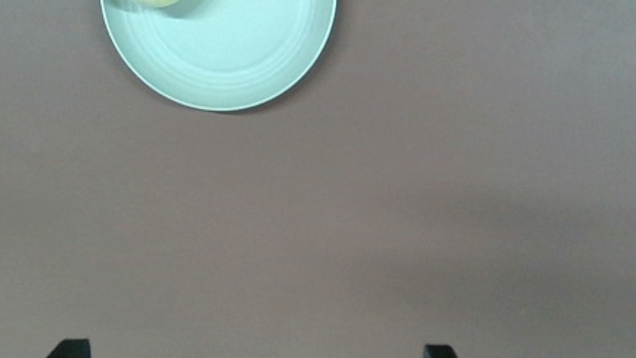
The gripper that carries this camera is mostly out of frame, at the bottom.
how much to move the arm left or right and up or down so it lines up with the plate at <223, 53>
Roughly is fine. Say it as you would aloud.

left six centimetres, up eleven centimetres

Project the fingertip-to-plate at <223, 53> vector onto the approach axis: how long is it? Roughly is fine. Say it as you would aloud.

forty-one centimetres

